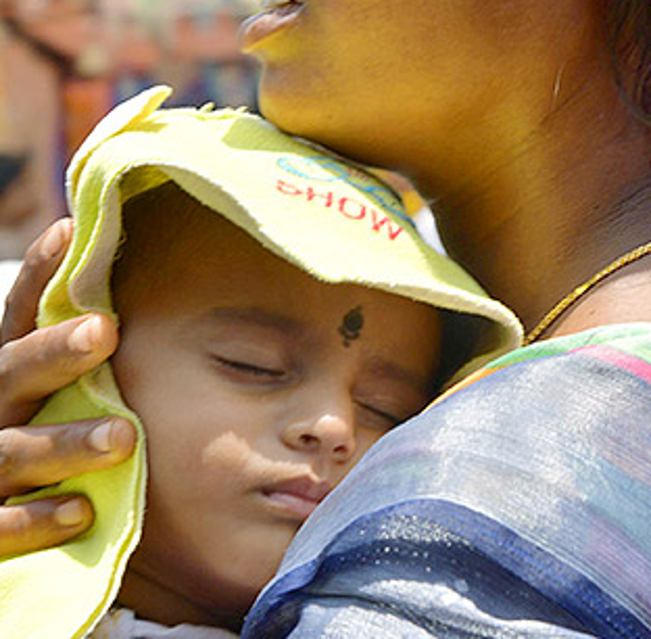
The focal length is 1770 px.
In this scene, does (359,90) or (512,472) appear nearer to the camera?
(512,472)

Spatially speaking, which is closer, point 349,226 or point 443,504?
point 443,504

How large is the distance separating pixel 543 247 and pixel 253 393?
0.29 meters

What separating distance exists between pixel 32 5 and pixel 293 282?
19.9 feet

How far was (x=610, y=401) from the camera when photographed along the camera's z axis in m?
1.24

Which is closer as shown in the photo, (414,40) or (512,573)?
(512,573)

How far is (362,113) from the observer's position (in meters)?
1.56

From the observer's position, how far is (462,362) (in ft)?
5.33

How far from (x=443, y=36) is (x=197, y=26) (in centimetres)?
591

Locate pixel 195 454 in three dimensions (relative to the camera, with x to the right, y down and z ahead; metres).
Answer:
(-0.11, 0.12, 1.52)

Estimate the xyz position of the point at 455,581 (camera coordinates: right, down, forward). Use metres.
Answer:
(0.09, 0.17, 1.16)

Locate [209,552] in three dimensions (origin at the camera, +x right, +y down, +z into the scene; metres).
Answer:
(-0.10, 0.20, 1.51)

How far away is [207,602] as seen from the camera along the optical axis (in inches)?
60.9

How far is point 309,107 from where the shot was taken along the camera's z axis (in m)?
1.58

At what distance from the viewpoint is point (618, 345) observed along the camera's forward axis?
128 cm

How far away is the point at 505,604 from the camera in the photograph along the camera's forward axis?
1154 mm

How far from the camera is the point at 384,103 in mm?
1536

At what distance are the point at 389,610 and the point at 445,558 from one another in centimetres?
5

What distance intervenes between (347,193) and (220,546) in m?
0.33

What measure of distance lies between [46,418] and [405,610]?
1.91 feet

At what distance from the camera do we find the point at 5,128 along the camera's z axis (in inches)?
305
